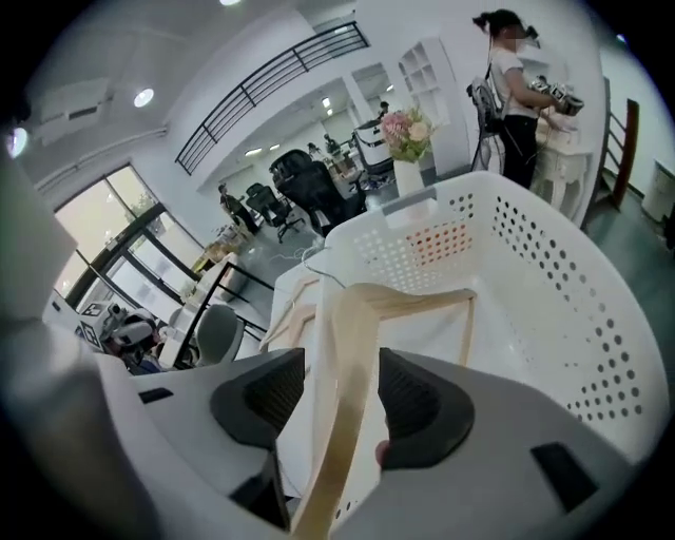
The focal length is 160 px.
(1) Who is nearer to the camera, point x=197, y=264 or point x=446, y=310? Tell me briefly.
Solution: Of point x=197, y=264 and point x=446, y=310, the one in front from the camera's view is point x=446, y=310.
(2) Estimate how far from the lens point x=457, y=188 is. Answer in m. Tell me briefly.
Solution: Measured from the camera, point x=457, y=188 is 0.17 m away.
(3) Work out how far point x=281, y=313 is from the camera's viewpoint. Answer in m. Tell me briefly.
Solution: In this image, the depth of point x=281, y=313 is roughly 0.50 m.
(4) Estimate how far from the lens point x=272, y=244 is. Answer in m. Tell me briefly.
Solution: From where the picture was taken, point x=272, y=244 is about 3.16 m away.
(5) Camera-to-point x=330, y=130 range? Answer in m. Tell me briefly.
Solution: In this image, the depth of point x=330, y=130 is roughly 3.54 m.
